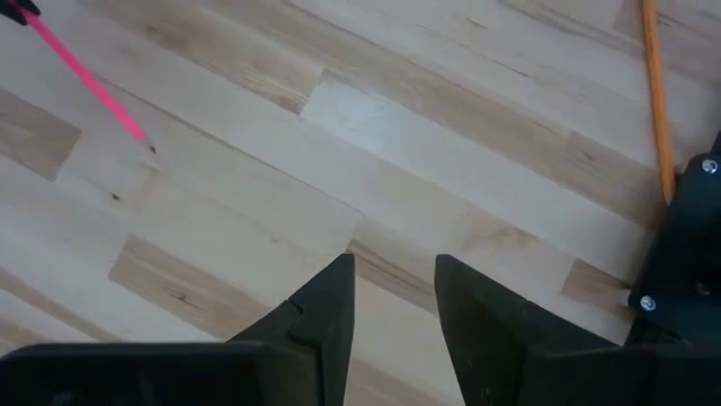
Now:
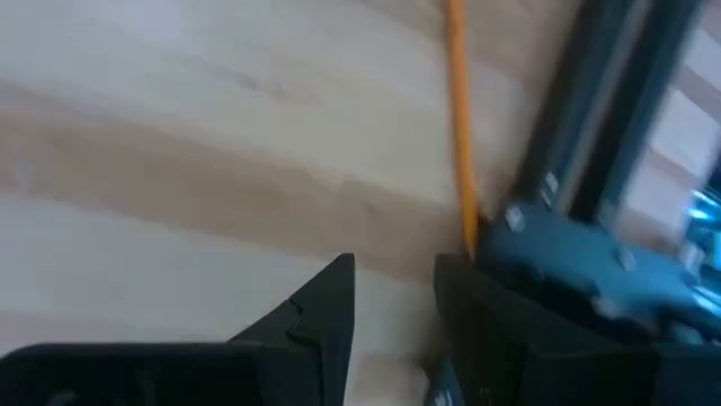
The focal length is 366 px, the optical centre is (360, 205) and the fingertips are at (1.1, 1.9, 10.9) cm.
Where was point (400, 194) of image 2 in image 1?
[612, 149]
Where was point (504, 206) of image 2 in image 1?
[698, 162]
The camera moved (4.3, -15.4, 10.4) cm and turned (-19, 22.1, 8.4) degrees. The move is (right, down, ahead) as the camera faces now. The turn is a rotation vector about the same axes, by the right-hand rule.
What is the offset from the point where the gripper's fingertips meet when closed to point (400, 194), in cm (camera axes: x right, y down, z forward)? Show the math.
Same point in image 1: (612, 149)
Lens distortion: small
With the camera's turn undone = (612, 149) rotated by (19, -22.1, -8.4) degrees = (439, 7)
Shift in y = 7 - 194 = -187 px
Pixels from centre = 7 - 205 = -198 px
Depth = (focal length * move down - pixels from centre * move ahead) / shift = (366 * (-15.4) - (-198) * 10.4) / (-187) = (-5636.4 - (-2059.2)) / (-187) = -3577.2 / (-187) = 19.1 cm
Right of the camera = (x - centre x) * depth / focal length = (400 - 360) * 19.1 / 366 = 2.1 cm
Down from the camera = (y - centre y) * depth / focal length = (194 - 205) * 19.1 / 366 = -0.6 cm
Offset = (right, down, depth) - fingertips = (2.1, -0.6, 19.1) - (1.1, 1.9, 10.9) = (1.0, -2.5, 8.2) cm
Between the fingers? no
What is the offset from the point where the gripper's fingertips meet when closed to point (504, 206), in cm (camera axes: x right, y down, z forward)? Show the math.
Same point in image 1: (698, 162)
Lens distortion: small
With the camera's turn undone = (698, 162) rotated by (19, -22.1, -8.4) degrees = (502, 19)
Shift in y = 19 - 206 = -187 px
Pixels from centre = 19 - 205 = -186 px
Depth = (focal length * move down - pixels from centre * move ahead) / shift = (366 * (-15.4) - (-186) * 10.4) / (-187) = (-5636.4 - (-1934.4)) / (-187) = -3702 / (-187) = 19.8 cm
Right of the camera = (x - centre x) * depth / focal length = (504 - 360) * 19.8 / 366 = 7.8 cm
Down from the camera = (y - centre y) * depth / focal length = (206 - 205) * 19.8 / 366 = 0.1 cm
Offset = (right, down, depth) - fingertips = (7.8, 0.1, 19.8) - (1.1, 1.9, 10.9) = (6.7, -1.8, 8.9) cm
Between the fingers? no
